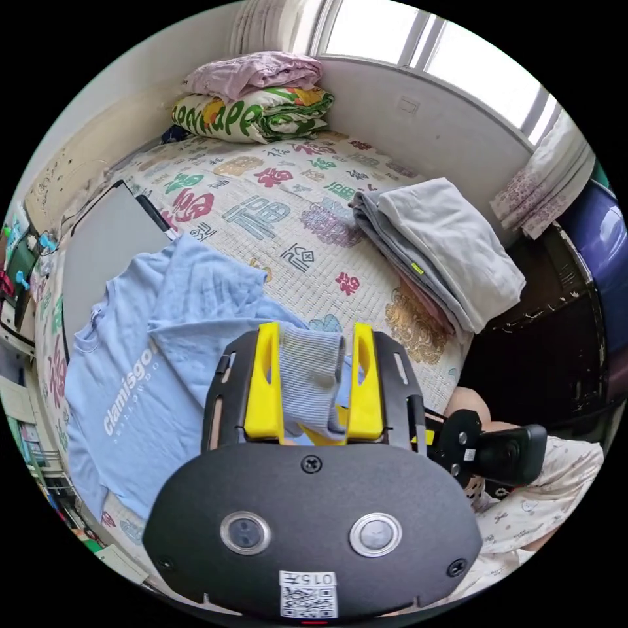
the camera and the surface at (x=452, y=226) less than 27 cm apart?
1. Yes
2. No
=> 2. No
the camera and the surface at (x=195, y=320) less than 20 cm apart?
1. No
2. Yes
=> 1. No
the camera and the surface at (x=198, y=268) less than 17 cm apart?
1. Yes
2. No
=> 2. No
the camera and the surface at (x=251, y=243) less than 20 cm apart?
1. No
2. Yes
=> 1. No
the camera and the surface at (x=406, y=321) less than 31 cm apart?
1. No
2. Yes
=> 1. No
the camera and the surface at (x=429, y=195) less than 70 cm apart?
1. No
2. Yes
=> 2. Yes
